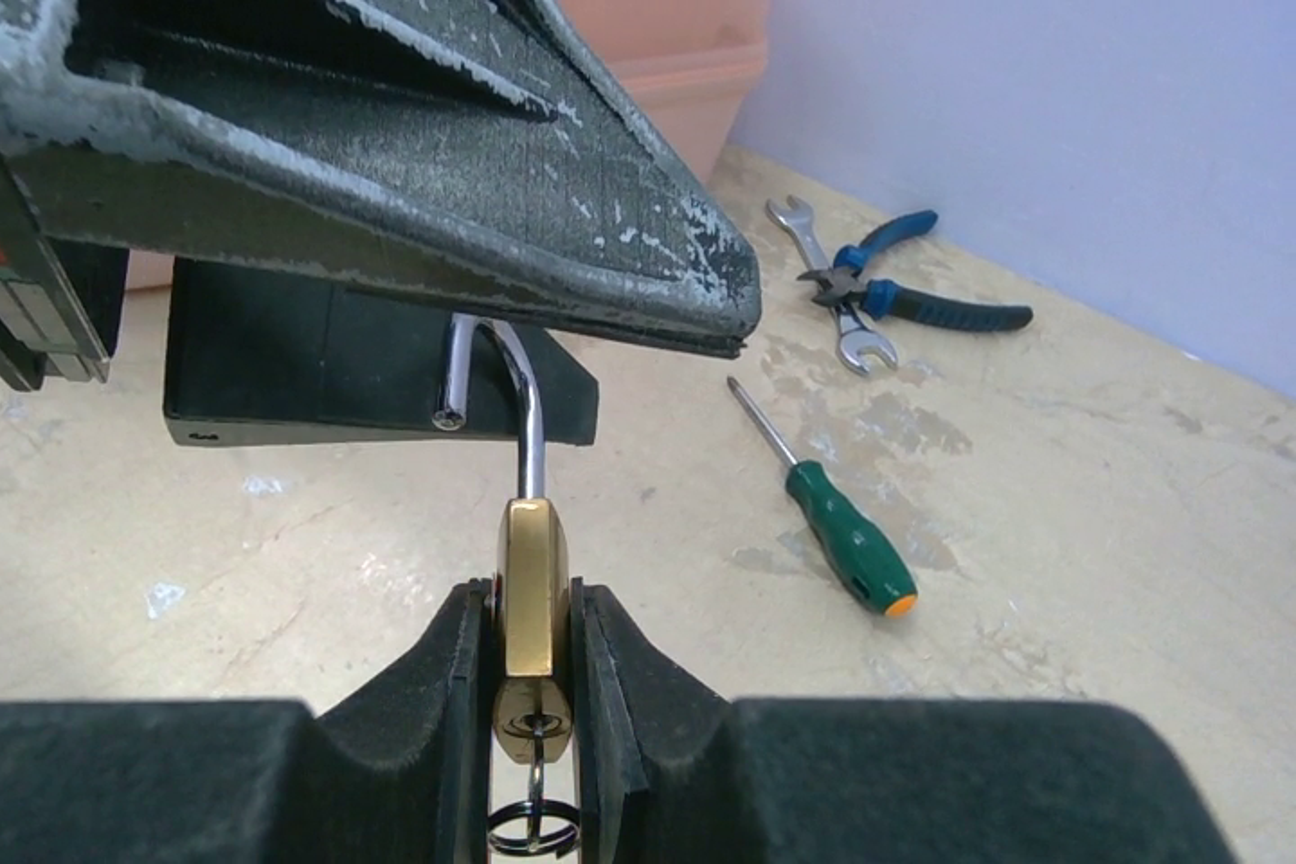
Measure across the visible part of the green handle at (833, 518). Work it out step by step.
True size ≈ 8.6 cm
Edge pixels: (795, 467), (904, 613)
Apparent size = sqrt((904 - 795)^2 + (613 - 467)^2) = 182 px
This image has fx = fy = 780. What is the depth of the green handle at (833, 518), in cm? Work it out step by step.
Depth = focal length * true size / apparent size = 780 * 8.6 / 182 = 36.9 cm
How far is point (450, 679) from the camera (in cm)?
9.0
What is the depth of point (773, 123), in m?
0.595
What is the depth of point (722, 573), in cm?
37.7
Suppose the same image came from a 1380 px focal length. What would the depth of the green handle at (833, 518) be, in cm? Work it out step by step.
Depth = focal length * true size / apparent size = 1380 * 8.6 / 182 = 65.2 cm
